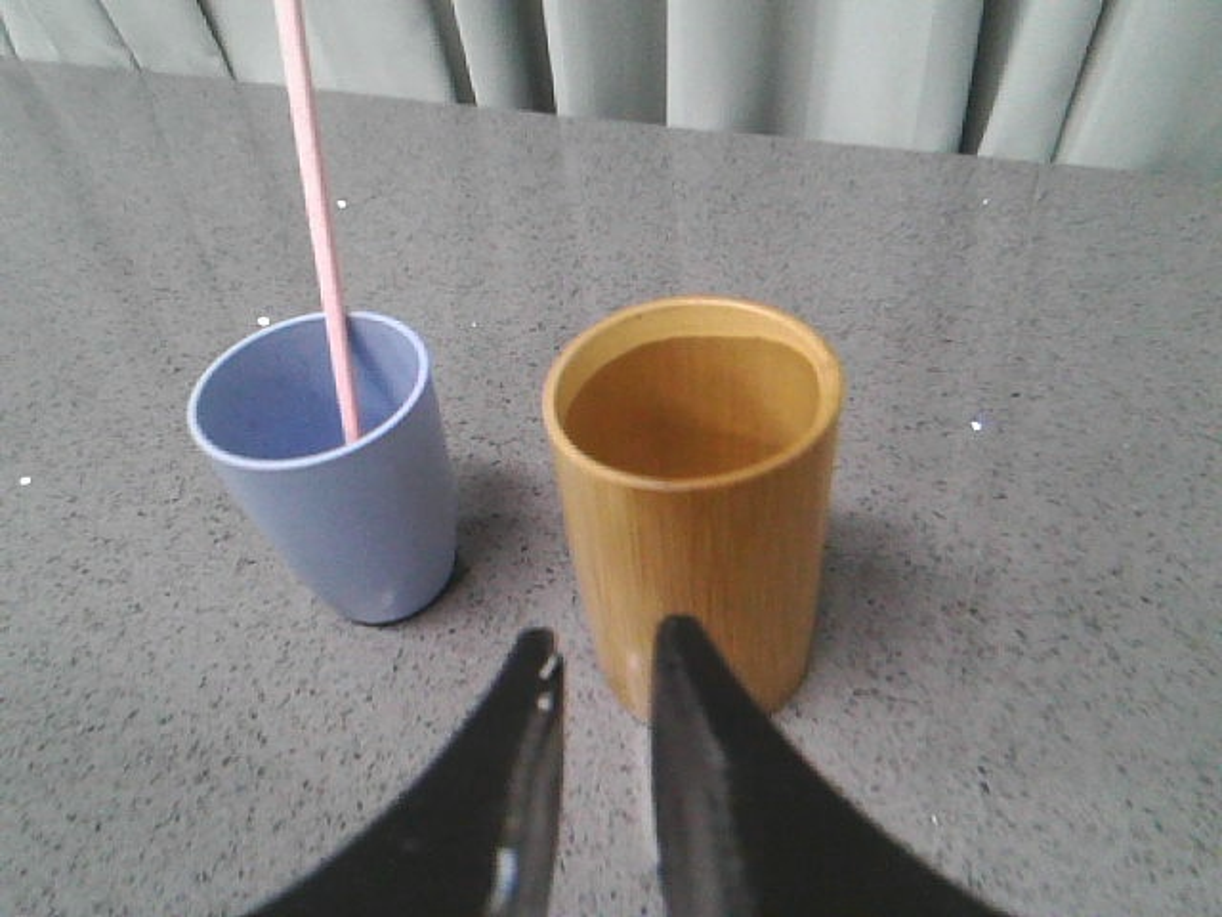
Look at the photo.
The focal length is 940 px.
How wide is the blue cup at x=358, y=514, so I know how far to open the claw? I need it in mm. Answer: roughly 71 mm
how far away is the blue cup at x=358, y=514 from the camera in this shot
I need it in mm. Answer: roughly 305 mm
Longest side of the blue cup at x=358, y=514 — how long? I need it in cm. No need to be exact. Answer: roughly 12 cm
